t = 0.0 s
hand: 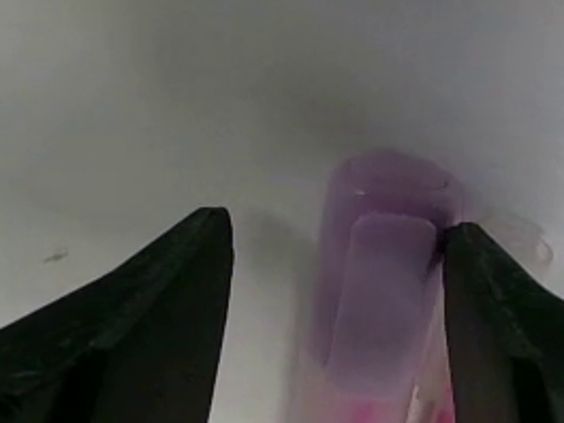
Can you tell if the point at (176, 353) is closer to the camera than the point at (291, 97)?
yes
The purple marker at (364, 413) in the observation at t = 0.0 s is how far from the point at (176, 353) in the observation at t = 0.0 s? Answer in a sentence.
My estimate is 6.3 cm.
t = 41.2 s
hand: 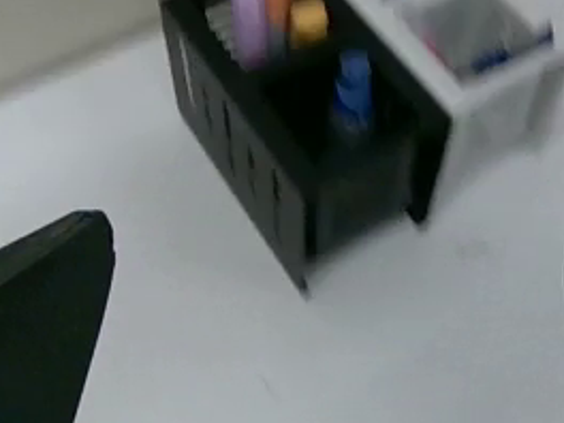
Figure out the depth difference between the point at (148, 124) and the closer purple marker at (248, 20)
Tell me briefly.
9.6 cm behind.
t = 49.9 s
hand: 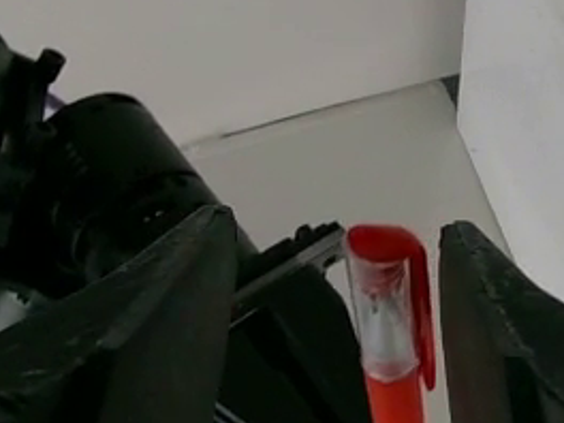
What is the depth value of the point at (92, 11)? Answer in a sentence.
I'd estimate 77.8 cm.
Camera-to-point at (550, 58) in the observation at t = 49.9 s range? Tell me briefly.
About 60.3 cm.
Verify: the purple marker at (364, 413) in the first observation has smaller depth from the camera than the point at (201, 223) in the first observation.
no
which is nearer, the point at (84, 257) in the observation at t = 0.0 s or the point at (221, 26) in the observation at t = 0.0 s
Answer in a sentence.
The point at (221, 26) in the observation at t = 0.0 s is nearer.
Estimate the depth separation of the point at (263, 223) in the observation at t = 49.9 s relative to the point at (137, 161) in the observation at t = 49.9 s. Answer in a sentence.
I'd say 57.3 cm.
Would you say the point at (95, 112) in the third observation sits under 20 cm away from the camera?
no
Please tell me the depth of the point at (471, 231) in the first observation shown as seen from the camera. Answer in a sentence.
It's roughly 13.2 cm from the lens.
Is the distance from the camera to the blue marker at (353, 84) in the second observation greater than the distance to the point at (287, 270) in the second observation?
no
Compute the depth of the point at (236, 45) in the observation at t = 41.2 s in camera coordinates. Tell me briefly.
Somewhere near 58.7 cm.
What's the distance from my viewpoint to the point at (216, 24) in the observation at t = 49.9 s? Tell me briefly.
Somewhere near 82.4 cm.
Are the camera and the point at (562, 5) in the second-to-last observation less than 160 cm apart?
yes
